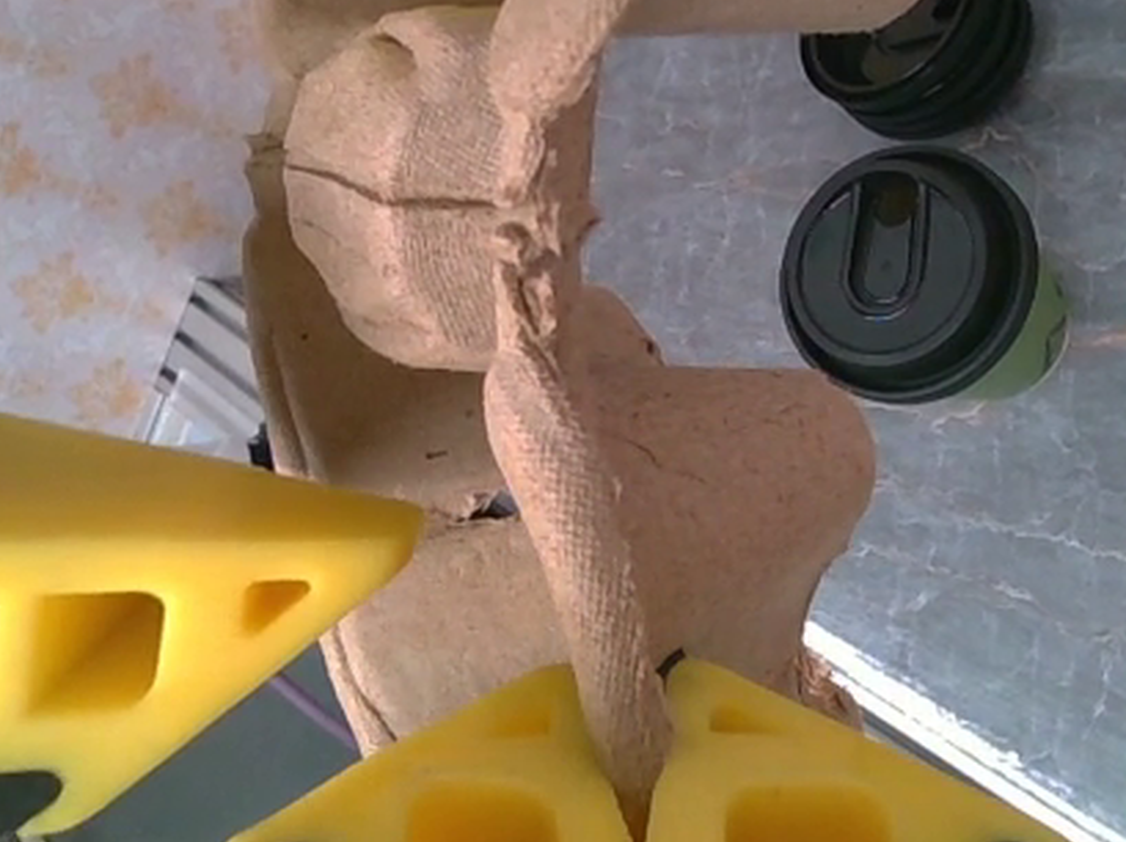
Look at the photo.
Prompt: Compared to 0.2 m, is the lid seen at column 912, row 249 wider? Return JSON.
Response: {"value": false}

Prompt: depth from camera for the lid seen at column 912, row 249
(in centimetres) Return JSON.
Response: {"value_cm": 35.2}

